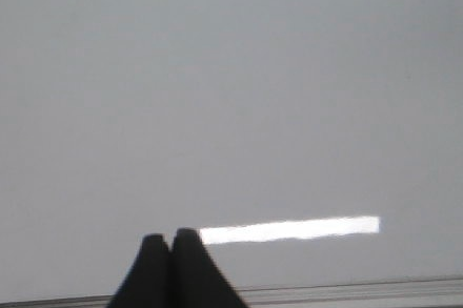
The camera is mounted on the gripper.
Q: How far does the blank board near column 147, row 78 sit to either side of the jaws (inches)? Positive means right.
A: -0.6
Q: How much reach is still needed along the approach axis to get level with the blank board near column 147, row 78 (inches)?
A: 9.8
